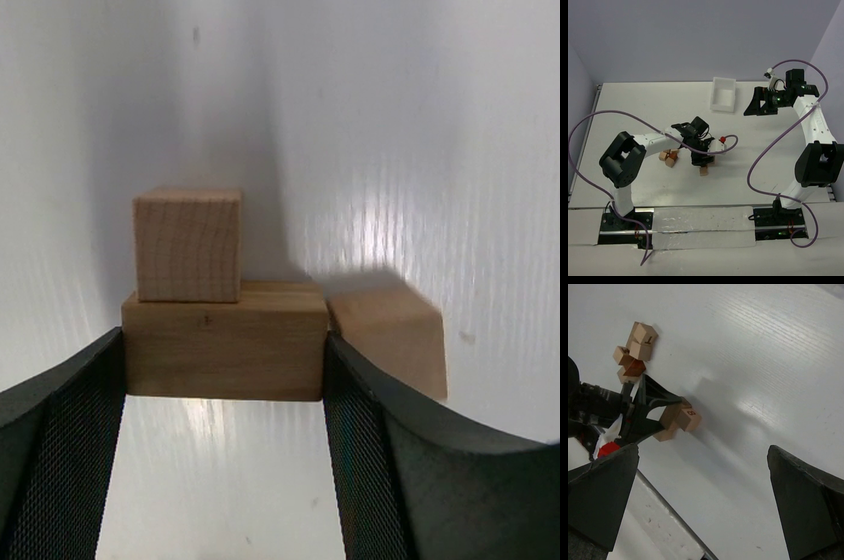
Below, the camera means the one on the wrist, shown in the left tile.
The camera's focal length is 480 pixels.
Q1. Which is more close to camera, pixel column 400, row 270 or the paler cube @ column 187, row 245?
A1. The paler cube @ column 187, row 245.

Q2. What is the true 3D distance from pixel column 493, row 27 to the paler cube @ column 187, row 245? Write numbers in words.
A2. Eleven centimetres.

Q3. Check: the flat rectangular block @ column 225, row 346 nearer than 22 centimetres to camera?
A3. Yes.

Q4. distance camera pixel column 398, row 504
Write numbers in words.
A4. Seven centimetres.

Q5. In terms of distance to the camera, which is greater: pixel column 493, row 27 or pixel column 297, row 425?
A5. Pixel column 297, row 425.

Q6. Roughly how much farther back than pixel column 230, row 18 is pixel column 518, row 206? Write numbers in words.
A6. Two centimetres.

